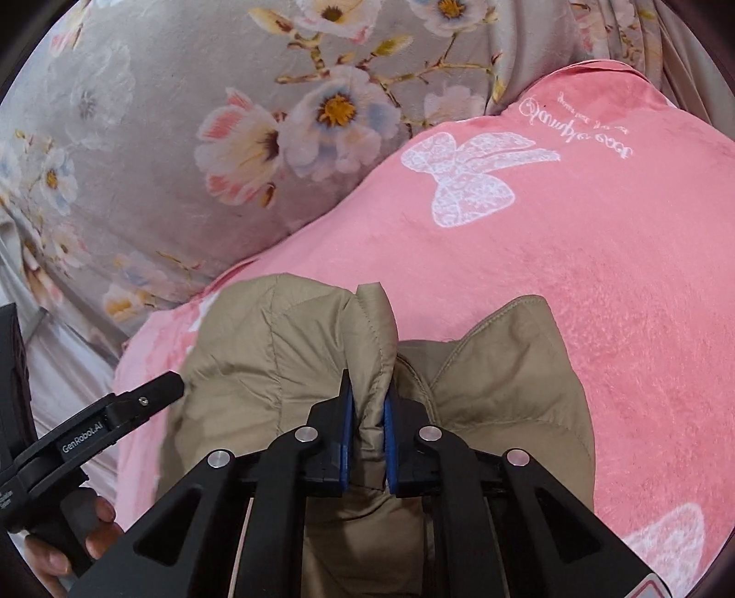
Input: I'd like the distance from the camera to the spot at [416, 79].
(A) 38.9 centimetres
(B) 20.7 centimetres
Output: (A) 38.9 centimetres
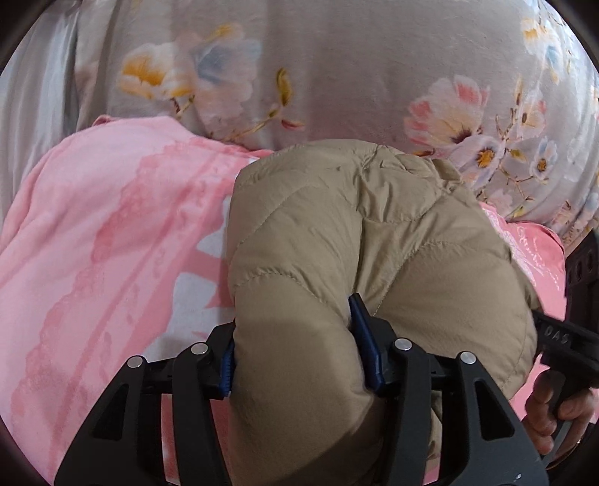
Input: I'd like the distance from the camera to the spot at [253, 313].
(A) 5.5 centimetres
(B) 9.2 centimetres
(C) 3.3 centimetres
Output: (B) 9.2 centimetres
